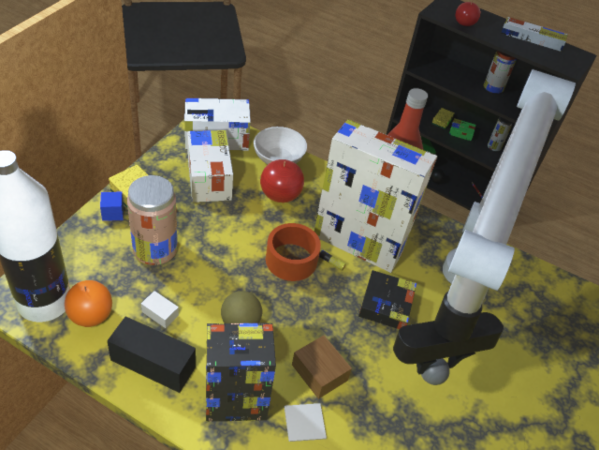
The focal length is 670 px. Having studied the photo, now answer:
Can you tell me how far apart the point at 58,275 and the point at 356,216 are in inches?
19.54

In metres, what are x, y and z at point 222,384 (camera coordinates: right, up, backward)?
(-0.104, -0.214, -0.890)

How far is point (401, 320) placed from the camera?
1.098m

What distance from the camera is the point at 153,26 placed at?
2435mm

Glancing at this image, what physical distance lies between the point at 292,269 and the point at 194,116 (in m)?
0.392

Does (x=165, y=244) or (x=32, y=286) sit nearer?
(x=32, y=286)

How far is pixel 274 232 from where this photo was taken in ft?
3.829

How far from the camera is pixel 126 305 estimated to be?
1.086m

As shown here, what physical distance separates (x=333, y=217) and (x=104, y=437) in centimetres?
109.1

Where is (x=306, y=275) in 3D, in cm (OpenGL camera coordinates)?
(1.2, -8.7, -116.0)

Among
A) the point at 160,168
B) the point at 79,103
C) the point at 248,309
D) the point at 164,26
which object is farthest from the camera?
the point at 164,26

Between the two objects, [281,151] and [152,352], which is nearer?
[152,352]

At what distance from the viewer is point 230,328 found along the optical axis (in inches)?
35.17

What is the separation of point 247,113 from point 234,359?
2.029 ft

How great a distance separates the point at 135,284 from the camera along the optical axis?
1116 mm

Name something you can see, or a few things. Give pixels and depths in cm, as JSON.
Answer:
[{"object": "tile", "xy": [304, 422], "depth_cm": 98.3}, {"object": "block", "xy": [321, 367], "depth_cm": 100.8}, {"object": "box", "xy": [239, 371], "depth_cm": 86.8}]

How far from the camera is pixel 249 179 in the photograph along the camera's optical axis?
131.7 cm

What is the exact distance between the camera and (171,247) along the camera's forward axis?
1134mm
